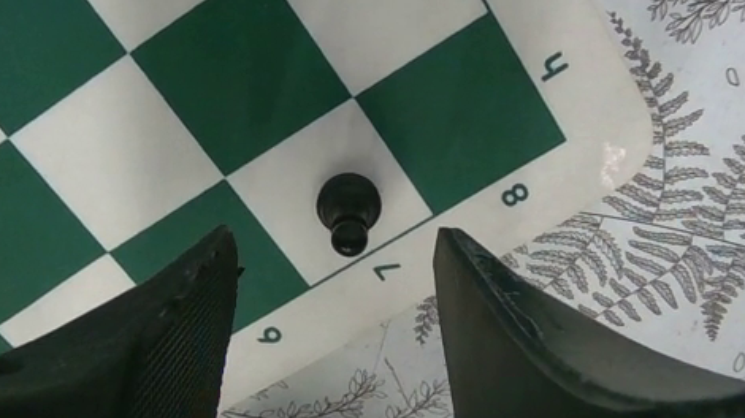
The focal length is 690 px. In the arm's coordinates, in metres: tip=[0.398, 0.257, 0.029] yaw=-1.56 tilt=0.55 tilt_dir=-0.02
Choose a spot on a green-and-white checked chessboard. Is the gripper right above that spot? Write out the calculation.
Green-and-white checked chessboard: at (75, 2)
Where the gripper would land: (337, 231)
Offset right in the image ≈ -0.057 m
Offset up in the image ≈ 0.051 m
Image right, in the arm's axes = (cos(yaw), sin(yaw)) = (cos(-1.56), sin(-1.56)) = (0.011, -1.000)
Image up, in the arm's axes = (-sin(yaw), cos(yaw)) = (1.000, 0.011)
Move = offset right * image right + offset up * image up = -0.057 * (0.011, -1.000) + 0.051 * (1.000, 0.011) = (0.050, 0.058) m
New position = tip + move = (0.398, 0.257) + (0.050, 0.058) = (0.448, 0.315) m
Distance to move = sqrt(0.050^2 + 0.058^2) = 0.077 m
Lined up (within 0.02 m)? 0.077 >= 0.02, so no
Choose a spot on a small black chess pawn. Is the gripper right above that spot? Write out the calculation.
Small black chess pawn: at (346, 200)
Where the gripper would land: (337, 231)
Offset right in the image ≈ 0.002 m
Offset up in the image ≈ 0.003 m
Image right, in the arm's axes = (cos(yaw), sin(yaw)) = (cos(-1.56), sin(-1.56)) = (0.011, -1.000)
Image up, in the arm's axes = (-sin(yaw), cos(yaw)) = (1.000, 0.011)
Move = offset right * image right + offset up * image up = 0.002 * (0.011, -1.000) + 0.003 * (1.000, 0.011) = (0.003, -0.002) m
New position = tip + move = (0.398, 0.257) + (0.003, -0.002) = (0.401, 0.255) m
Distance to move = sqrt(0.003^2 + (-0.002)^2) = 0.004 m
Lined up (within 0.02 m)? 0.004 < 0.02, so yes
